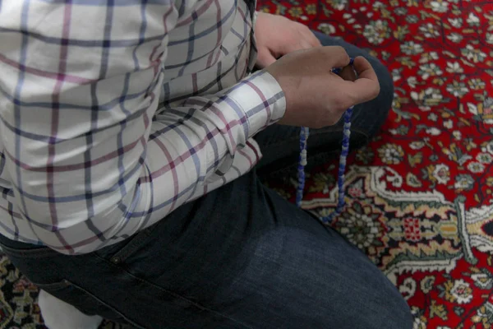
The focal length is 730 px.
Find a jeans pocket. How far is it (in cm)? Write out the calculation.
Location: (126, 247)
Endpoints: (103, 258), (155, 224)
Apparent size = √((155 - 103)² + (258 - 224)²) = 62 px
True size ≈ 8.8 cm
Depth = focal length × true size / apparent size = 730 × 8.8 / 62 = 103.6 cm
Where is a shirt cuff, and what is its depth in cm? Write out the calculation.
Location: (262, 101)
Endpoints: (260, 130), (262, 70)
Apparent size = √((262 - 260)² + (130 - 70)²) = 60 px
True size ≈ 8.3 cm
Depth = focal length × true size / apparent size = 730 × 8.3 / 60 = 101.0 cm
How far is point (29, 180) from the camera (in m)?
0.817
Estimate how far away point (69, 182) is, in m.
0.825
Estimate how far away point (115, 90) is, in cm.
79.6
